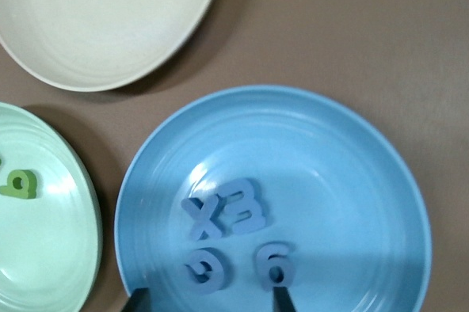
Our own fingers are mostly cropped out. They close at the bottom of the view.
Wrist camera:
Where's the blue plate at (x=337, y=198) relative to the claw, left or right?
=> right
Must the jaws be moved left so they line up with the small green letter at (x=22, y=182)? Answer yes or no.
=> yes
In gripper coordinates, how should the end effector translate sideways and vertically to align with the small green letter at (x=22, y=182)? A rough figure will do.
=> left by 0.17 m, up by 0.05 m
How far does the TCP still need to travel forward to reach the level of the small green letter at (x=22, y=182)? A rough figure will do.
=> roughly 0.11 m
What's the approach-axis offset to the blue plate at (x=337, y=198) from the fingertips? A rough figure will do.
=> roughly 0.04 m
